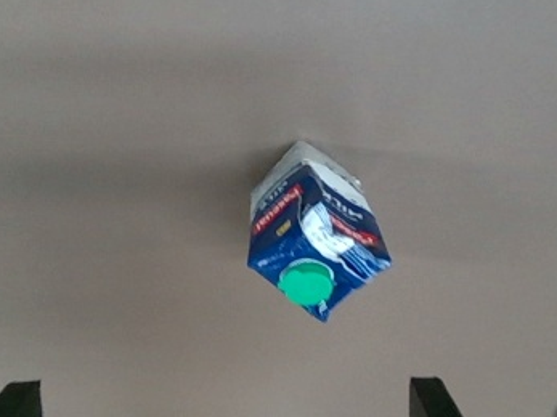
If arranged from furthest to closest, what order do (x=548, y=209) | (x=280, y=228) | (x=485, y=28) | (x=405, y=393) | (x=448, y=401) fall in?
(x=405, y=393) > (x=548, y=209) > (x=485, y=28) > (x=280, y=228) > (x=448, y=401)

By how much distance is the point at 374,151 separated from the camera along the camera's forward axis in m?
0.579

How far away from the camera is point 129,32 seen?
1.789 feet

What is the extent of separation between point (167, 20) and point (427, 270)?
343 millimetres

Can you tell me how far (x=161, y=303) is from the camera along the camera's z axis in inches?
24.95

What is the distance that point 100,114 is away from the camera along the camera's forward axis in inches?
22.45

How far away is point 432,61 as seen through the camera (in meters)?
0.551

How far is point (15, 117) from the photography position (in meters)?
0.572

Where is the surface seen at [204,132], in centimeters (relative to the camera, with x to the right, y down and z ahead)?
(-6.9, -7.2, 57.5)

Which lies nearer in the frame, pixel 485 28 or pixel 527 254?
pixel 485 28

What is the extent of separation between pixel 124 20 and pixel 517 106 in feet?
1.196

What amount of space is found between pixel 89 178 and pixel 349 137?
9.84 inches

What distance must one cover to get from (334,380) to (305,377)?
0.030 metres

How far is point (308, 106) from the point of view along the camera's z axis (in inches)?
22.28

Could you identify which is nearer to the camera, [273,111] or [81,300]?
[273,111]

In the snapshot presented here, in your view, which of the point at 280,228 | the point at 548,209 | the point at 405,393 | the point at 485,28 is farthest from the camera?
the point at 405,393

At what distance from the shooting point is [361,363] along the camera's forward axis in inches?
25.74

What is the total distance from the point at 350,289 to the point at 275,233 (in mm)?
61

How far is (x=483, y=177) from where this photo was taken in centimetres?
58.6

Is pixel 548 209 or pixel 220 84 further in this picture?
pixel 548 209

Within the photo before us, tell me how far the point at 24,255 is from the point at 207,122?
0.231 metres

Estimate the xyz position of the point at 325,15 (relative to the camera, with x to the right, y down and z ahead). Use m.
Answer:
(0.041, -0.171, 0.539)

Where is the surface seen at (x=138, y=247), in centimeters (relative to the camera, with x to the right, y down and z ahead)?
(-13.8, 3.8, 61.4)
